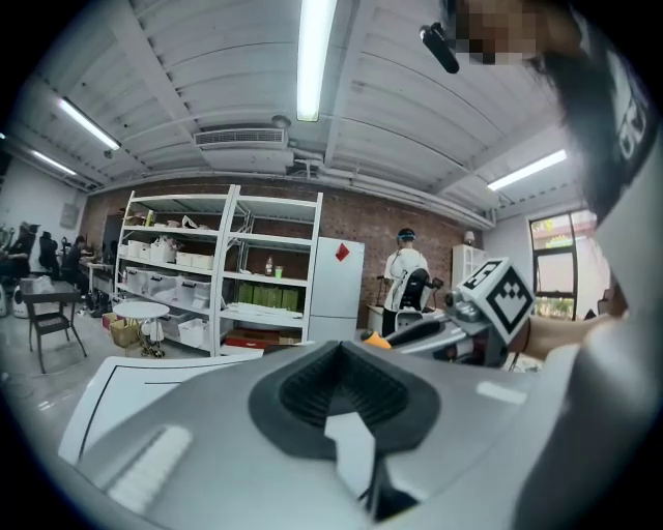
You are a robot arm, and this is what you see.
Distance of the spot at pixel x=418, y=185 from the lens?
98 inches.
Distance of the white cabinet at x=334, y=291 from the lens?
65 inches.
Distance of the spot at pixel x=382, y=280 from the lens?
95 inches.
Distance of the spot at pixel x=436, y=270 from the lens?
102 inches.
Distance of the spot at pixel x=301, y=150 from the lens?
73 inches.
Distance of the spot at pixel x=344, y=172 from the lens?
77 inches.
